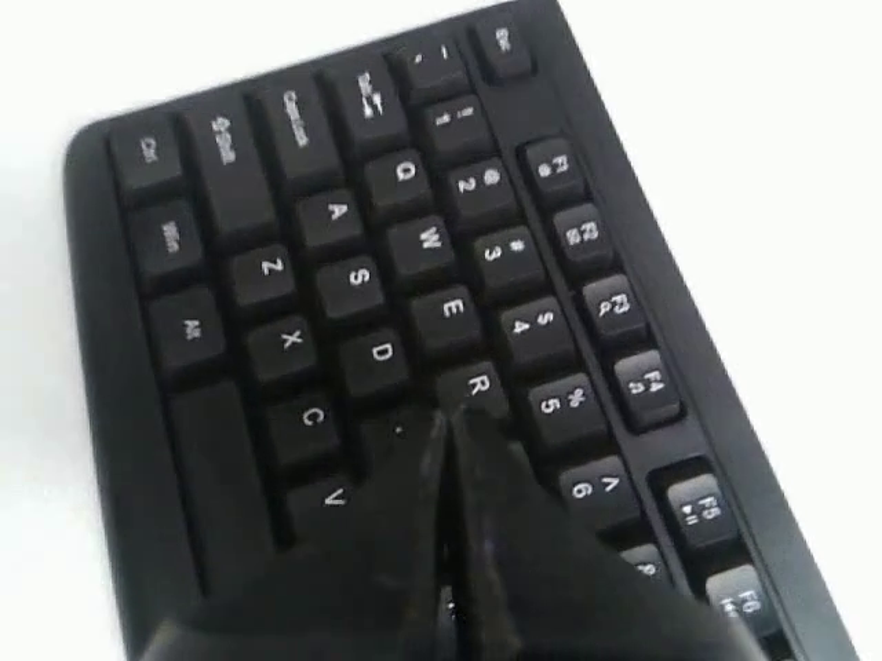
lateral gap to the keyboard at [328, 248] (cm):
2.7 left
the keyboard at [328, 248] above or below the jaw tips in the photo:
above
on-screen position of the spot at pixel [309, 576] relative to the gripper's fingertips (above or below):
below
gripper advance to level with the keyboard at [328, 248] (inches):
2.1
